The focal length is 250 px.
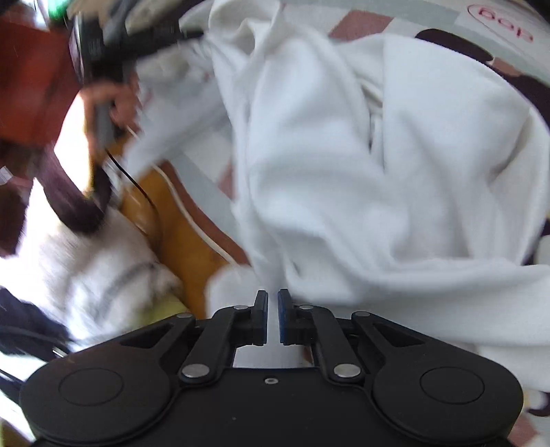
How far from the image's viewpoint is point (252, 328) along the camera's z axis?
0.094 metres

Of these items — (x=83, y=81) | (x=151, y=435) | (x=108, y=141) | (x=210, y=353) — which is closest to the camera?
(x=151, y=435)

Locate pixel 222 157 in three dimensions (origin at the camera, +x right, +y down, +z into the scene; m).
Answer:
(-0.058, -0.111, 0.332)

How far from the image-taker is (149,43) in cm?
21.0

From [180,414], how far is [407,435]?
0.047 metres

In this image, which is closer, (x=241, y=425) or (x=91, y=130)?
(x=241, y=425)

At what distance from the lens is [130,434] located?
3.5 cm

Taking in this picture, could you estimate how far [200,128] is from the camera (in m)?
0.373

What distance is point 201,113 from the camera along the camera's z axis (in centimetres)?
37.8

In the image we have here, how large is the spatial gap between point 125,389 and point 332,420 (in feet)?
0.152

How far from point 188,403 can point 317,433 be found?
0.028m

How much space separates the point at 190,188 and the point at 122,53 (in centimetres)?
21.5

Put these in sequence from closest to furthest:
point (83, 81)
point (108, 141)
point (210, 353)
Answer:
point (210, 353) → point (83, 81) → point (108, 141)

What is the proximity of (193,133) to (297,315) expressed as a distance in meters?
0.369

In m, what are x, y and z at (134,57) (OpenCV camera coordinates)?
(-0.150, -0.211, 0.214)

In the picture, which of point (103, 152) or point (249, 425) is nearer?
point (249, 425)

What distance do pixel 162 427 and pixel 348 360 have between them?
4.8 centimetres

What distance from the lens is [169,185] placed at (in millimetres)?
390

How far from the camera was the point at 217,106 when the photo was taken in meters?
0.356

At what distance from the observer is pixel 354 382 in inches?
2.10

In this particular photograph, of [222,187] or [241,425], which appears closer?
[241,425]

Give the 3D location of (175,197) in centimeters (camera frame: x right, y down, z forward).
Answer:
(-13.8, -6.7, 37.7)

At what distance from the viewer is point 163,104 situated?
474 millimetres
